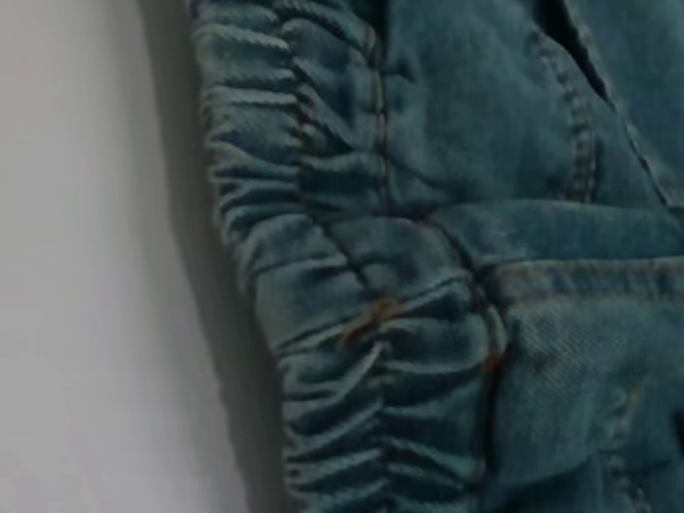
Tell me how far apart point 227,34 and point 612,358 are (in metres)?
0.100

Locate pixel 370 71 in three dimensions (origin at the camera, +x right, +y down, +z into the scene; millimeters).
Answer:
(6, -37, 241)

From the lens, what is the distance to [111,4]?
0.225 metres

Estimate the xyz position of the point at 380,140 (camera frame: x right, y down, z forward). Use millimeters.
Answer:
(8, -23, 237)

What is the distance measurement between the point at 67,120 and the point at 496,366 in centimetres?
9.0

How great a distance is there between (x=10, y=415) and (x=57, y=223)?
3.5cm

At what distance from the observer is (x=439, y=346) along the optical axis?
21.8 cm

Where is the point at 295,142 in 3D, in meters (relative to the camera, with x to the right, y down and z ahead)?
(-0.009, -0.021, 0.223)

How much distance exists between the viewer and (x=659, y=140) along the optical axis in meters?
0.323

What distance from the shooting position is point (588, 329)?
23.9cm

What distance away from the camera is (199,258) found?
0.718ft

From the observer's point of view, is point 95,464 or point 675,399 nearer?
point 95,464

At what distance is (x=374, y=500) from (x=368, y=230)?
49 millimetres

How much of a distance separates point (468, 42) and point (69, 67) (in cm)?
9.0

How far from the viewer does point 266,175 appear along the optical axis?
218 millimetres

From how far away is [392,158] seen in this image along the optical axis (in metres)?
0.238

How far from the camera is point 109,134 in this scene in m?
0.214

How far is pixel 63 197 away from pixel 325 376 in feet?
0.178

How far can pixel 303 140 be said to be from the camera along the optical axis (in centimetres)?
22.5
